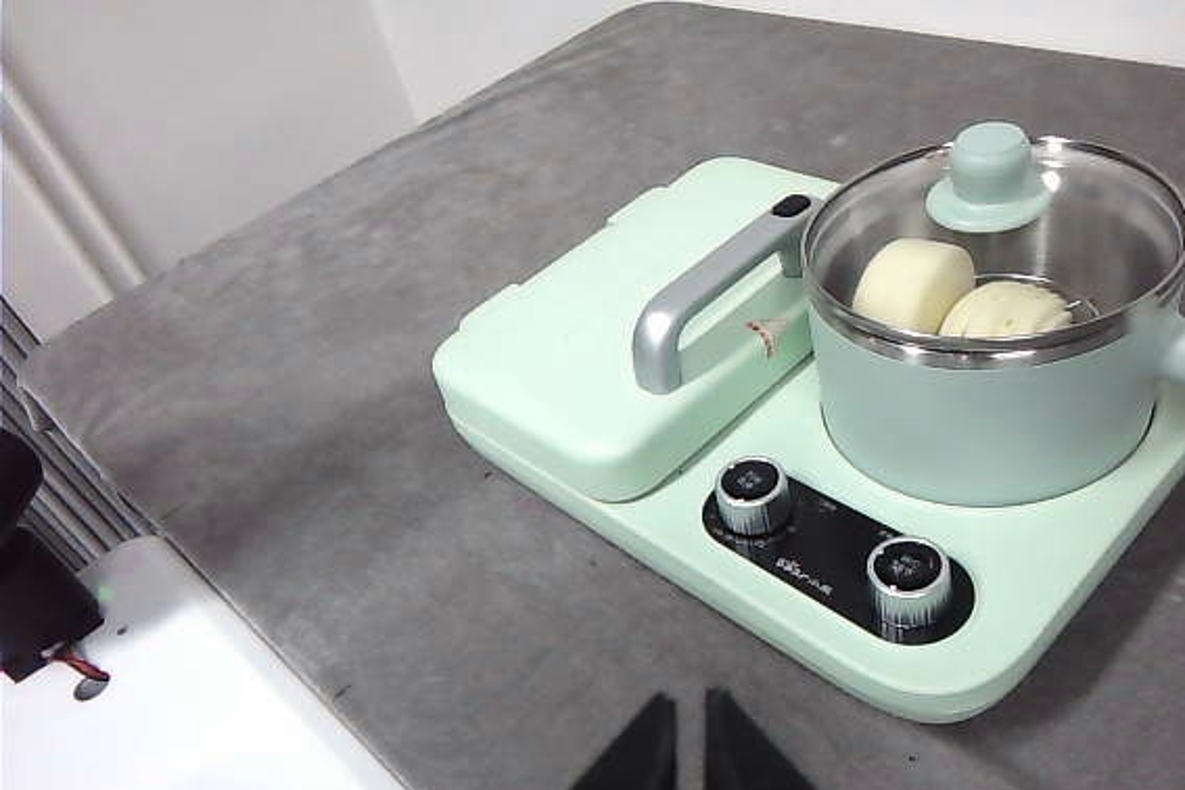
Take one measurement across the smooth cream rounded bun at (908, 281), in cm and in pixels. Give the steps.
Actual size ≈ 4.5 cm
Edge pixels: (866, 271), (964, 296)
Size in the image = √((964 − 866)² + (296 − 271)²) = 101 px
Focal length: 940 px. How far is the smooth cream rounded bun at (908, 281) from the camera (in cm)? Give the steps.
Depth = focal length × actual size / size in the image = 940 × 4.5 / 101 = 41.9 cm
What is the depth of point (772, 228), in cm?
47.2
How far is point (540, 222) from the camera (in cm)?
78.9
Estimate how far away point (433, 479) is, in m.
0.59
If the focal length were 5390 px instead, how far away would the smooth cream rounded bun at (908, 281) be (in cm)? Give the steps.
Depth = focal length × actual size / size in the image = 5390 × 4.5 / 101 = 240.1 cm
